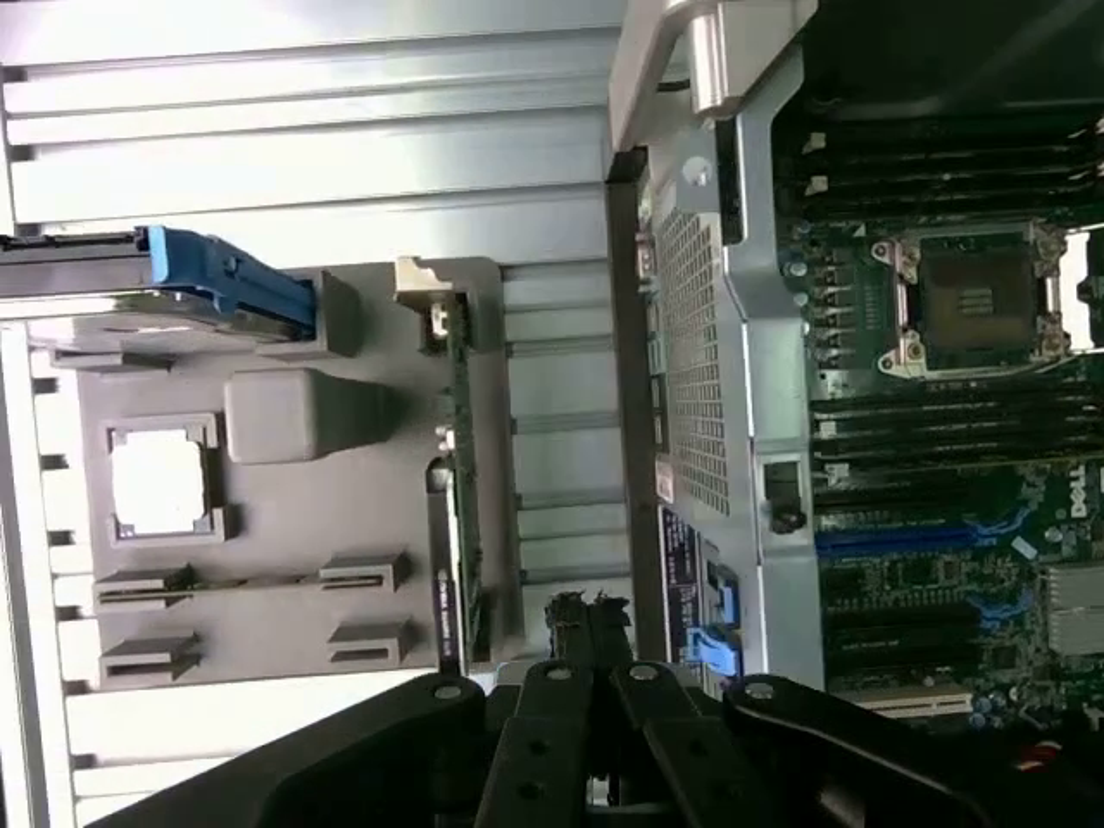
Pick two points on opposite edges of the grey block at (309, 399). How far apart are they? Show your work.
True size ≈ 2.8 cm
Edges: (308, 367), (313, 457)
Size in pixels = √((313 - 308)² + (457 - 367)²) = 90 px
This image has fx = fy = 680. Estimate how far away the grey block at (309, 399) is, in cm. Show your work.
Depth = focal length · true size / size in pixels = 680 · 2.8 / 90 = 21.2 cm
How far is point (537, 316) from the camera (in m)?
0.35
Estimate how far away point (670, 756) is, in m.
0.08
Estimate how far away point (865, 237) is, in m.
0.33
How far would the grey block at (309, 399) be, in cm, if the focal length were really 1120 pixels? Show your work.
Depth = focal length · true size / size in pixels = 1120 · 2.8 / 90 = 34.8 cm
